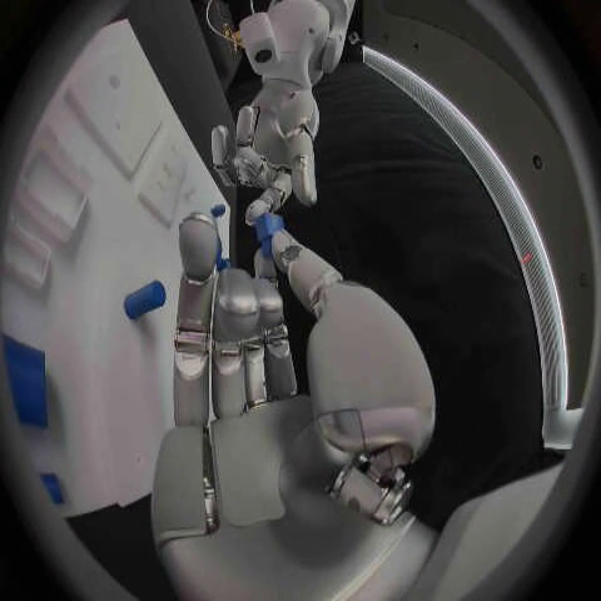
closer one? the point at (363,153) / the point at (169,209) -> point at (169,209)
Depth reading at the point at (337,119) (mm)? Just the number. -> 1060
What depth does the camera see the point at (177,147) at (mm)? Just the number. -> 184
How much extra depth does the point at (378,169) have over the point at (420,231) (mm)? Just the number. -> 142
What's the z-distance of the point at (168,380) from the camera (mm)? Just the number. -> 132
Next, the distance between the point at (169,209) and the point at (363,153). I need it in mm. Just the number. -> 1185
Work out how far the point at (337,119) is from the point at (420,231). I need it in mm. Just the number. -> 1003
